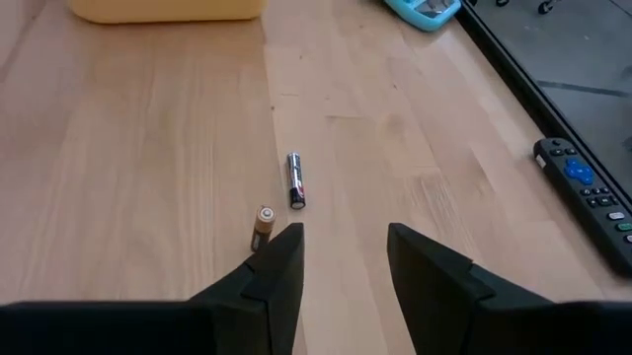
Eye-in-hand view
> So is the black remote left of the fingers, or right of them? Return JSON.
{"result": "right"}
> how far is the hand from the silver battery at the finger tips
I need it in centimeters. Return JSON.
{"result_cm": 11.9}
> how far ahead along the gripper direction is the black remote
I need it in centimeters. Return JSON.
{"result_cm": 15.7}
